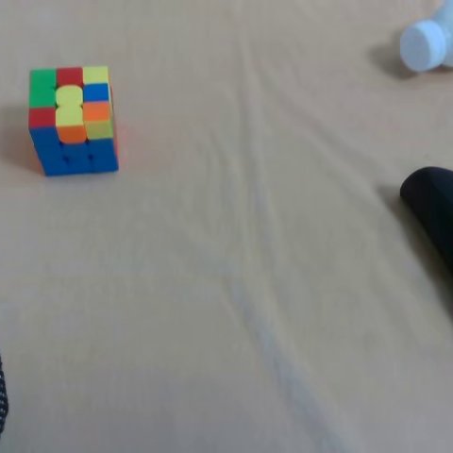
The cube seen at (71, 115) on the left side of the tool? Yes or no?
Yes.
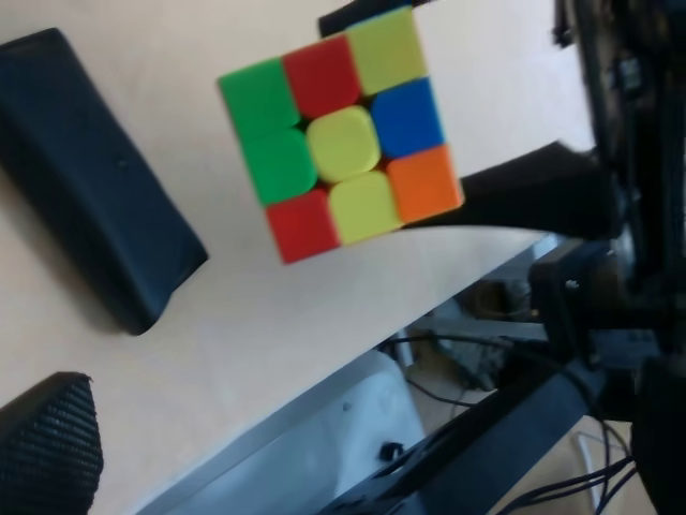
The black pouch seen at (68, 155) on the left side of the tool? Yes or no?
Yes.
